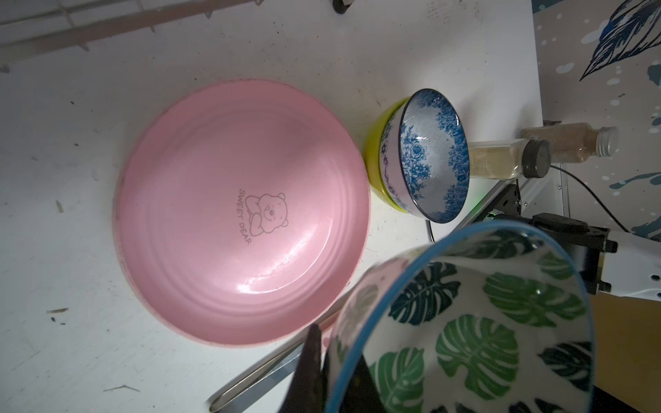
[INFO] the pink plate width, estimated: 19.6 centimetres
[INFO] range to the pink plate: 19.6 centimetres
